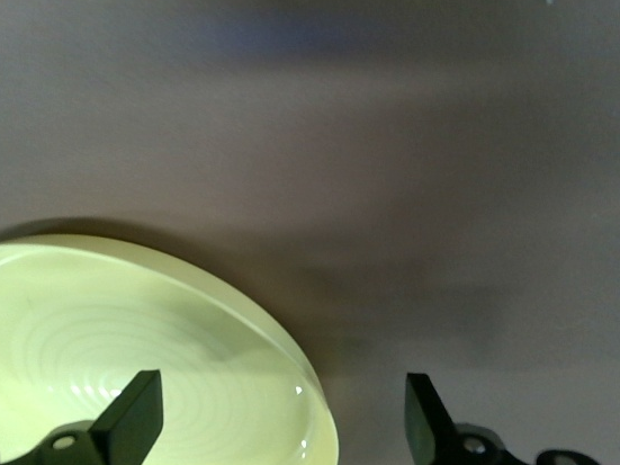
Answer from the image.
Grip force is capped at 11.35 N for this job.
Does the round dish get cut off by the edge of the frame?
Yes, it does
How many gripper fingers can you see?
Two
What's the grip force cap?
11.35 N
What's the depth of the point at column 400, row 399 in this frame? Use millimeters.
176
What's the 3D distance the yellow plate at column 123, row 359 to the point at column 468, row 325? Use millimeters.
137
Say which is more distant from the camera: the point at column 572, row 184 or the yellow plate at column 123, row 359.
yellow plate at column 123, row 359
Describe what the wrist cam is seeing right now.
A pale yellow-green round dish with a glossy inside sits at the lower left on a plain greyish surface. Black gripper parts show along the bottom edge, and there are soft shadows across the surface.
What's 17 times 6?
17 times 6 is 102.
